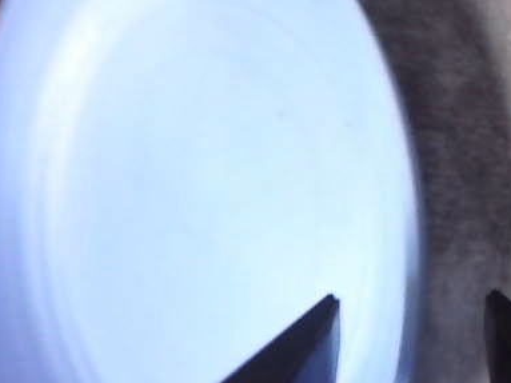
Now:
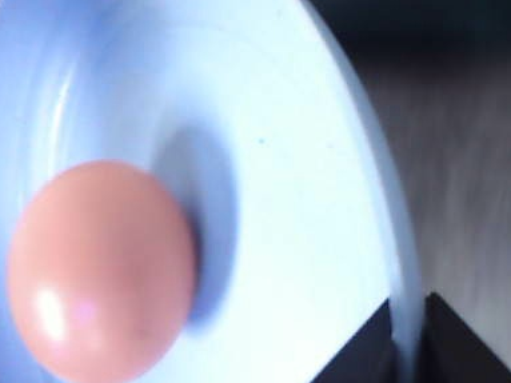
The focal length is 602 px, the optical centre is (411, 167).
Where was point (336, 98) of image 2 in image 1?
moved
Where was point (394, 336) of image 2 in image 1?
on the gripper
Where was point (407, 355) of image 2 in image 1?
on the gripper
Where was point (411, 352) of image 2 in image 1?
on the gripper
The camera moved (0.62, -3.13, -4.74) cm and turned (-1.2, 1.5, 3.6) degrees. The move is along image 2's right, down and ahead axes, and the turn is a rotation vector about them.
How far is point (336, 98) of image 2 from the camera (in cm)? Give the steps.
Match in image 1: it moved, so can't triangulate
Depth by eye ≈ 9.5 cm
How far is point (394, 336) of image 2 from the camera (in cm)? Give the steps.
Match in image 1: it moves with the camera, so can't triangulate
Depth by eye ≈ 10.1 cm
